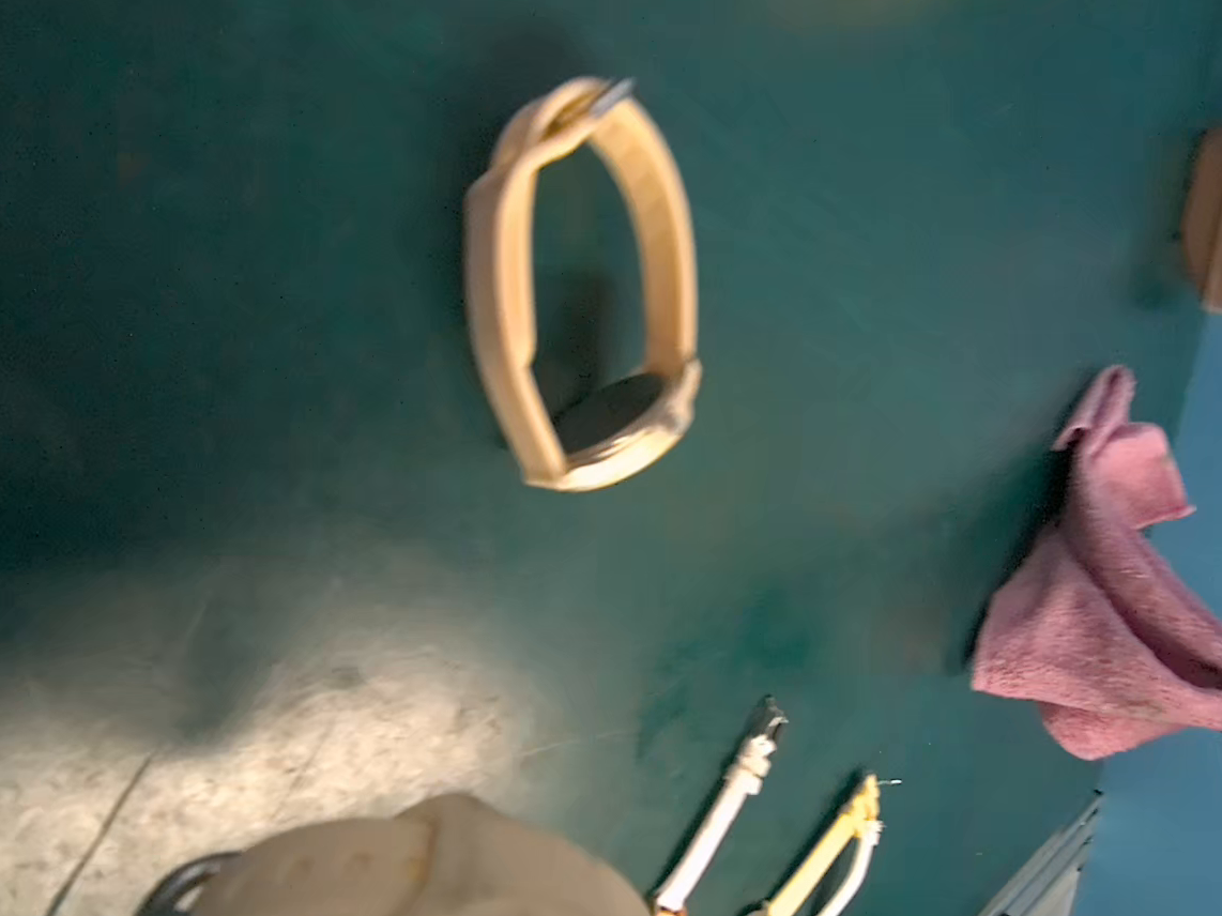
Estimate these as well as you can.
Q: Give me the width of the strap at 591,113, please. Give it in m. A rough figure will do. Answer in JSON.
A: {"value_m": 0.05}
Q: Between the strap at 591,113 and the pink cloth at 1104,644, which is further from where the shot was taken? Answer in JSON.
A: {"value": "pink cloth"}
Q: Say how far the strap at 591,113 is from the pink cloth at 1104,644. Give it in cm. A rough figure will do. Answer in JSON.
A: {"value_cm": 32}
